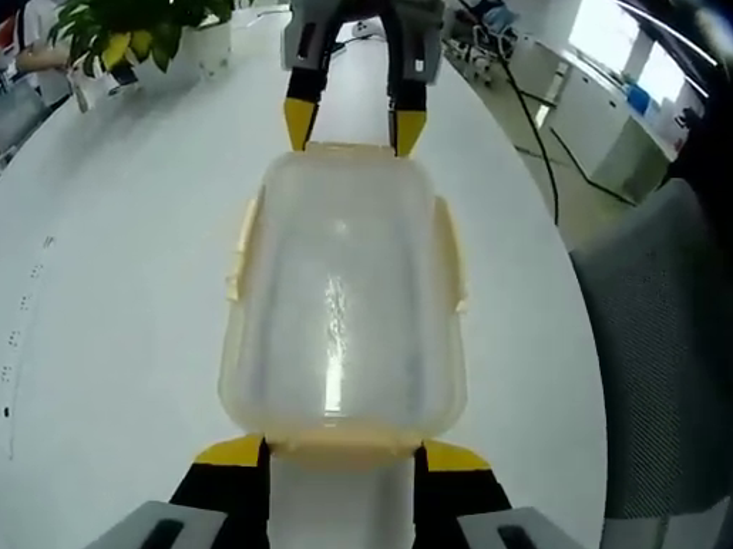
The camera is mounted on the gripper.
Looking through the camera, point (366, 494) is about 149 millimeters away.
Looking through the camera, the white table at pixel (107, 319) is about 182 millimeters away.
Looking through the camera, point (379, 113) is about 369 millimeters away.
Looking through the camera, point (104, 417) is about 142 millimeters away.
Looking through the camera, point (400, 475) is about 158 millimeters away.
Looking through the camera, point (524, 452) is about 170 millimeters away.
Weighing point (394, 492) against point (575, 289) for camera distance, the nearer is point (394, 492).
